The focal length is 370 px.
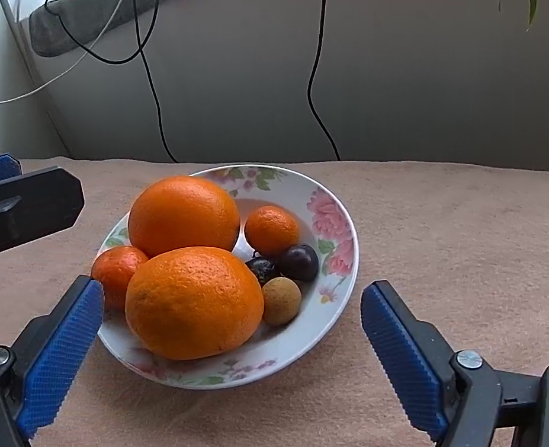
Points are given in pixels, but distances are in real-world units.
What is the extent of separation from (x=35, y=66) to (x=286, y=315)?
0.596 m

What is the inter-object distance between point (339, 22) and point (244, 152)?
0.223 m

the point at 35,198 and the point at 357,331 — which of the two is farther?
the point at 357,331

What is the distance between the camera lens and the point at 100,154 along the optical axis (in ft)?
1.937

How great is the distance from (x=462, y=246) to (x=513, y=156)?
27.9cm

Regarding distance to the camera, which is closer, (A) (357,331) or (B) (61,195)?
(B) (61,195)

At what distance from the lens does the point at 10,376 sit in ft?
0.203

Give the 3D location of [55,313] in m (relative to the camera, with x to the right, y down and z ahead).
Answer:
(-0.058, 0.026, 0.085)

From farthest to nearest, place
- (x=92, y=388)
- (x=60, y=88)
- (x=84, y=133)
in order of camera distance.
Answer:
1. (x=84, y=133)
2. (x=60, y=88)
3. (x=92, y=388)

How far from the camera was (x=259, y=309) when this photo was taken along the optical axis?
0.182 m

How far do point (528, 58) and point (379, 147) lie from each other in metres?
0.232

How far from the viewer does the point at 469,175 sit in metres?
0.285

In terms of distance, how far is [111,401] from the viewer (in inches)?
7.50

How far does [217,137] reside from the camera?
1.620 ft

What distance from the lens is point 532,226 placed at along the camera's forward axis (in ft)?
0.768

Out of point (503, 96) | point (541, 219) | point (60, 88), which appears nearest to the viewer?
point (541, 219)

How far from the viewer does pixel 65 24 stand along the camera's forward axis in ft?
1.357

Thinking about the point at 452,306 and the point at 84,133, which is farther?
the point at 84,133

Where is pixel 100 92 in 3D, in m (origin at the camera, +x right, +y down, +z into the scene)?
(-0.265, -0.200, 0.489)

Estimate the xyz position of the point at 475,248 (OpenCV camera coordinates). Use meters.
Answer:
(0.145, 0.021, 0.235)

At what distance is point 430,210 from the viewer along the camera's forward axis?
26.6cm

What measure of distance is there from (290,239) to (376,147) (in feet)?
0.890

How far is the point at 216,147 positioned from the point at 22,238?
1.450 feet
